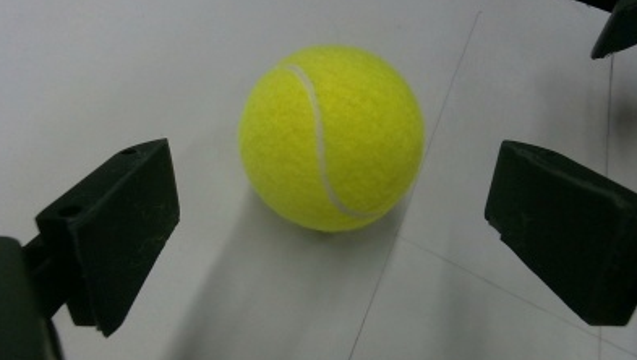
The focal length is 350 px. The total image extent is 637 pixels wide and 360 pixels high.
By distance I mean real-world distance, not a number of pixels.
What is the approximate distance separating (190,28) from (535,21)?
0.24 m

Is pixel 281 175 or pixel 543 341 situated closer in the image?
pixel 281 175

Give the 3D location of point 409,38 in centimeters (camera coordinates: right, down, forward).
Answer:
(5.8, -9.0, 22.6)

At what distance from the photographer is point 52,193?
137mm

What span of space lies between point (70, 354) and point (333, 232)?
4.02 inches

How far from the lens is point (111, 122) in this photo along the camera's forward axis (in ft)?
0.52

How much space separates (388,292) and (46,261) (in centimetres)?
11.6

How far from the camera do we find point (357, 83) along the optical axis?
0.10 metres

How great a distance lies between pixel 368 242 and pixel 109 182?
0.347 feet

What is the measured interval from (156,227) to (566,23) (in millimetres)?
314

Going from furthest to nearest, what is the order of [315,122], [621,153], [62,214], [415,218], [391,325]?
[621,153] > [415,218] > [391,325] > [315,122] > [62,214]

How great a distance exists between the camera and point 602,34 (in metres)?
0.14

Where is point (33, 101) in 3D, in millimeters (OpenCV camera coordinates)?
(-130, -36, 156)

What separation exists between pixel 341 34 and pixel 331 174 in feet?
0.47

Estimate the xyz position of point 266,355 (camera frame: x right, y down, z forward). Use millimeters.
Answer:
(-18, 62, 122)

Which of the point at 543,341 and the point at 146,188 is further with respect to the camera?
the point at 543,341

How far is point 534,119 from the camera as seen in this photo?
0.21 meters

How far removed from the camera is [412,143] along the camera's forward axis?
0.11m

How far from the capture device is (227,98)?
0.18 m

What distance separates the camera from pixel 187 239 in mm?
138

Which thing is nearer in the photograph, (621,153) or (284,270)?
(284,270)

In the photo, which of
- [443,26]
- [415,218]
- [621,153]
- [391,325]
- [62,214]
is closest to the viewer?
[62,214]

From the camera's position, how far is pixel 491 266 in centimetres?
15.5
